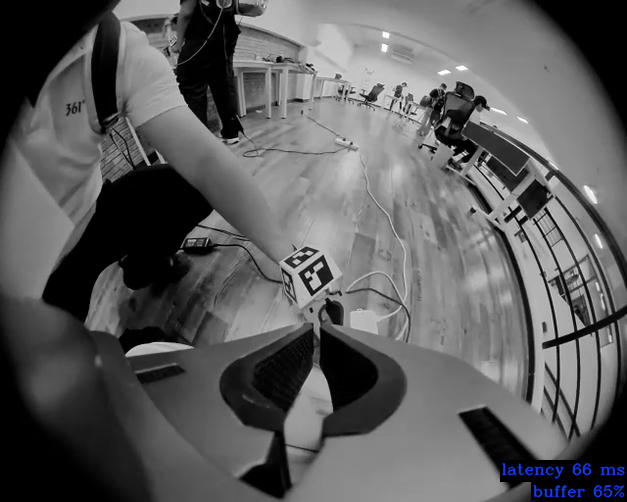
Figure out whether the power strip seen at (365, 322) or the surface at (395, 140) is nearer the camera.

The power strip seen at (365, 322)

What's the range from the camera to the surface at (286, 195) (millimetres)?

About 732 mm

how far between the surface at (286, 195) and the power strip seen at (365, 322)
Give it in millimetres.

About 674 mm

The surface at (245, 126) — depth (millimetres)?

About 1322 mm

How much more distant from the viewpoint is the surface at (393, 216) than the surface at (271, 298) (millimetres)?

About 294 mm

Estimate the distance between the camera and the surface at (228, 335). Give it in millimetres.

About 384 mm

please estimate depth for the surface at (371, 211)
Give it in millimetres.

About 754 mm

